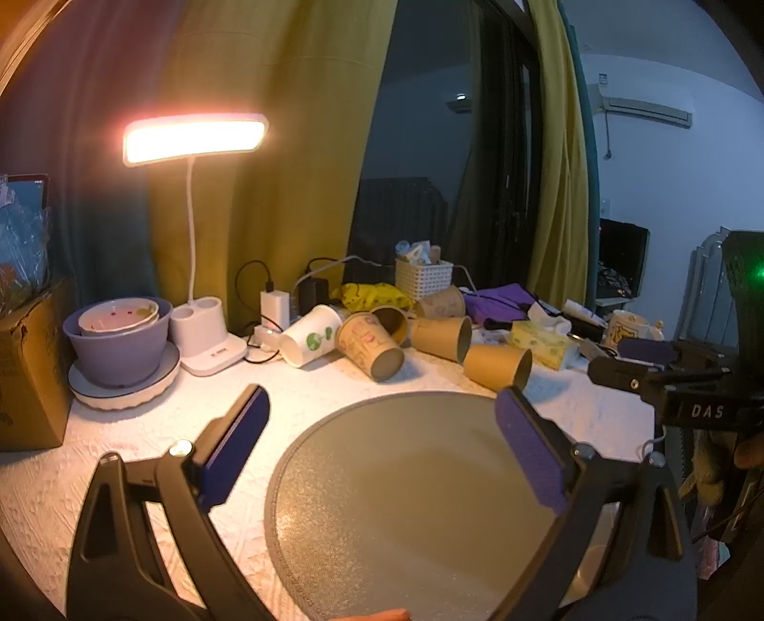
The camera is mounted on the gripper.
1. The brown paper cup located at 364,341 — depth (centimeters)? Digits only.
38.1
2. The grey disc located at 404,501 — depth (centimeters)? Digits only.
20.4
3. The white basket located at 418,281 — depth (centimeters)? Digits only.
56.2
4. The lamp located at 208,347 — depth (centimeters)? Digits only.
37.1
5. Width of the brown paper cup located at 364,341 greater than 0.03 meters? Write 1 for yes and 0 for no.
1
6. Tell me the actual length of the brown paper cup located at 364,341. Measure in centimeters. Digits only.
10.0
